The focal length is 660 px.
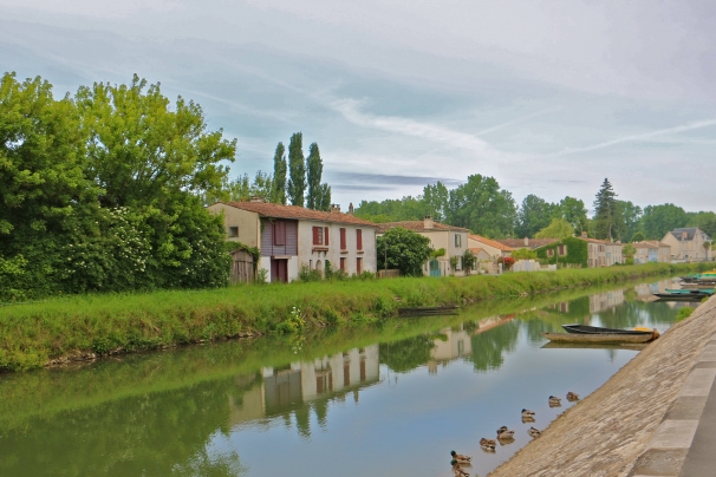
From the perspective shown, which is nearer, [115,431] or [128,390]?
[115,431]

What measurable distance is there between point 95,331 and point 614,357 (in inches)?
726

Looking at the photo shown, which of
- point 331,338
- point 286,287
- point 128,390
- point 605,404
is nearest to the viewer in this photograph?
point 605,404

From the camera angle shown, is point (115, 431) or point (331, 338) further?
point (331, 338)

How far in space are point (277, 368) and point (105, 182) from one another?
14.1 meters

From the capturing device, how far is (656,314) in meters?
39.4

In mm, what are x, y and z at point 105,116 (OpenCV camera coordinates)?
(-11870, -5747, 30843)

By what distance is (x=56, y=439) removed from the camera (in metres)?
13.9

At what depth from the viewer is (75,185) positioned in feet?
83.0

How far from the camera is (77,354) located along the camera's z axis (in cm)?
2174

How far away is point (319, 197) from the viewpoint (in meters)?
63.2

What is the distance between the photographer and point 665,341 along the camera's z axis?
881 inches

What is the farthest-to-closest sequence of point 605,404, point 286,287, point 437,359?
point 286,287 → point 437,359 → point 605,404

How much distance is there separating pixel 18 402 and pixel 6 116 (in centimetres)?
1127

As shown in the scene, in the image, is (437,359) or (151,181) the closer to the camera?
(437,359)

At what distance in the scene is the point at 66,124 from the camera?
2573cm

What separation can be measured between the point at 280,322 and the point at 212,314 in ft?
13.0

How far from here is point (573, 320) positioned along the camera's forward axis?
3751 cm

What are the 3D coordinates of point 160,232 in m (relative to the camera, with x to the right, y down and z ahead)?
(-9.29, -0.30, 30.71)

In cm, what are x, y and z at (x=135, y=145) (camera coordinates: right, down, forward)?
(-1021, -425, 3005)

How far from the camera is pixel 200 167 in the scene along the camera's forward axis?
107ft

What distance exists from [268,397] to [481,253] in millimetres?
57040

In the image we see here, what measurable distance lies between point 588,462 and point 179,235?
26843 mm
